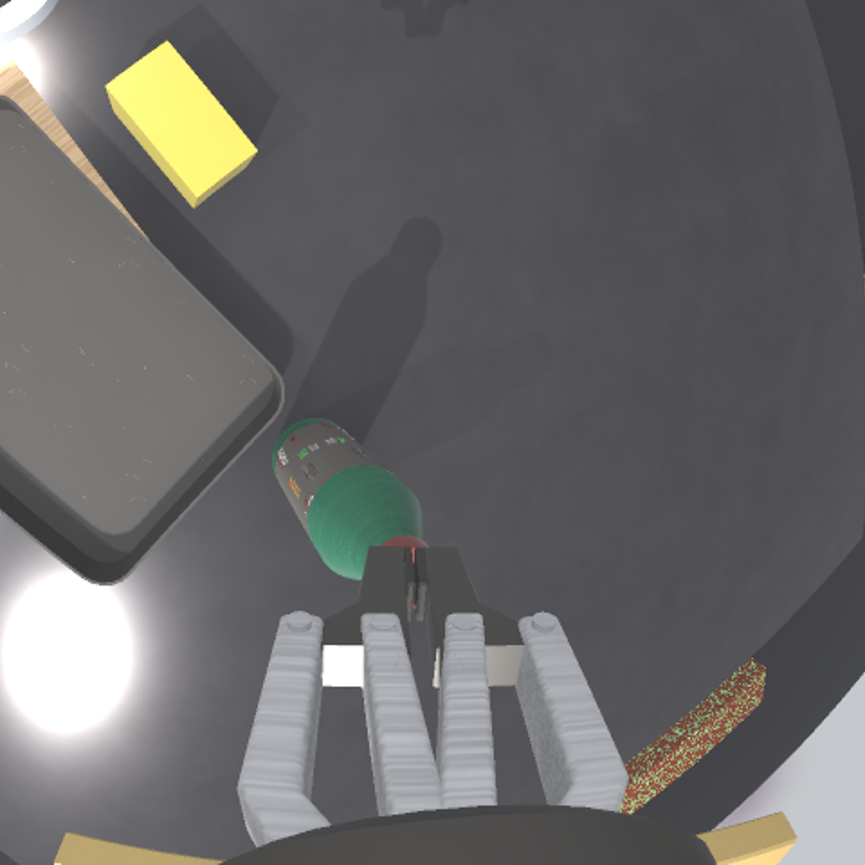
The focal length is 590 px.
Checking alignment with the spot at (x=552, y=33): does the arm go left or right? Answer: Right, no doubt.
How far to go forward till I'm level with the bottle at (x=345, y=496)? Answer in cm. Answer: That'd be 13.5 cm.
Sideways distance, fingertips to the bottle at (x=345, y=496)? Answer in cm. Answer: My estimate is 2.4 cm left.
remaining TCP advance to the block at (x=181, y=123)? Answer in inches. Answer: Around 7.7 in to go.
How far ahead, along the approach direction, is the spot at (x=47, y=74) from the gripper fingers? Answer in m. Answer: The spot at (x=47, y=74) is 0.220 m ahead.
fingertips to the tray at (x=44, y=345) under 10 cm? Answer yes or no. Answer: no
